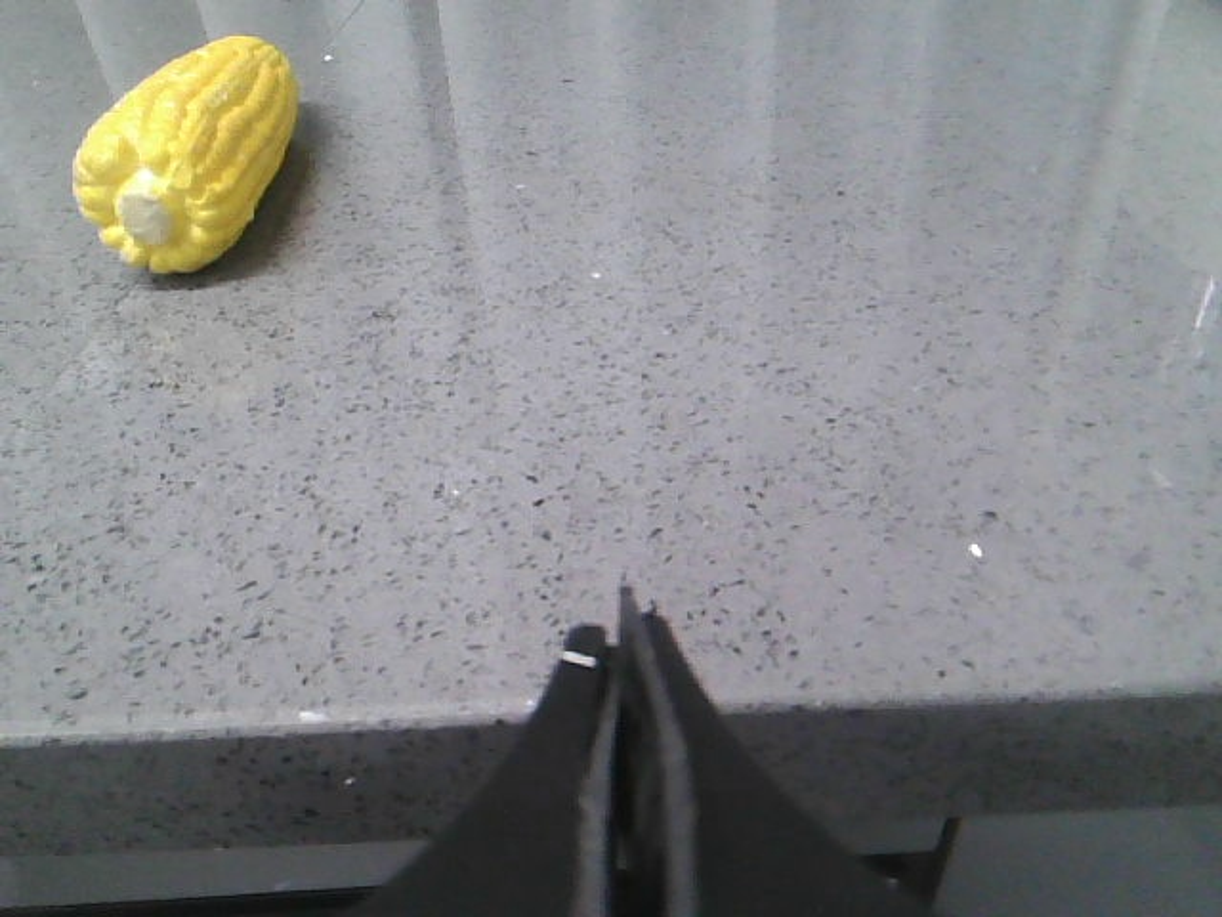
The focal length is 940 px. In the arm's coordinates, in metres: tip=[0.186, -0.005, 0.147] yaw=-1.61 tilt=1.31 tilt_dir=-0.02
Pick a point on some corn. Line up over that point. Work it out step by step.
Corn: at (188, 153)
Where the gripper would land: (652, 882)
Error right in the image: about -0.127 m
Error up in the image: about 0.203 m
Image right, in the arm's axes = (cos(yaw), sin(yaw)) = (cos(-1.61), sin(-1.61)) = (-0.039, -0.999)
Image up, in the arm's axes = (-sin(yaw), cos(yaw)) = (0.999, -0.039)
Move = error right * image right + error up * image up = -0.127 * (-0.039, -0.999) + 0.203 * (0.999, -0.039) = (0.208, 0.119) m
Target = tip + move = (0.186, -0.005) + (0.208, 0.119) = (0.394, 0.114) m
Length of the move = sqrt(0.208^2 + 0.119^2) = 0.240 m
Lined up before the move (within 0.02 m)? 0.240 >= 0.02, so no
